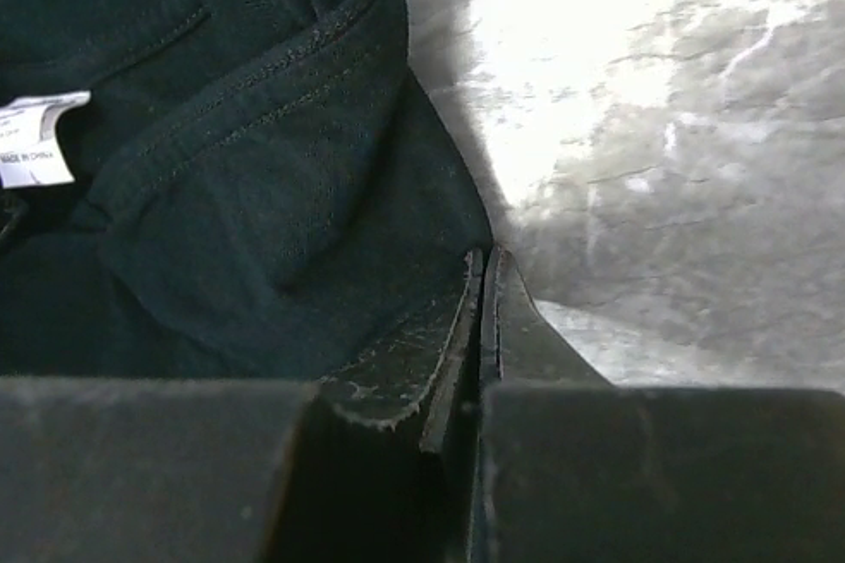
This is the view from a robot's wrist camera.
Gripper needs clearance from the black cloth @ <270, 206>. Right or left? Answer: Right.
gripper needs to avoid the white label — move left or right? Answer: Right.
In the direction the gripper is pointing, would moving 0.08m leave the fingertips short of the white label? True or false? Answer: False.
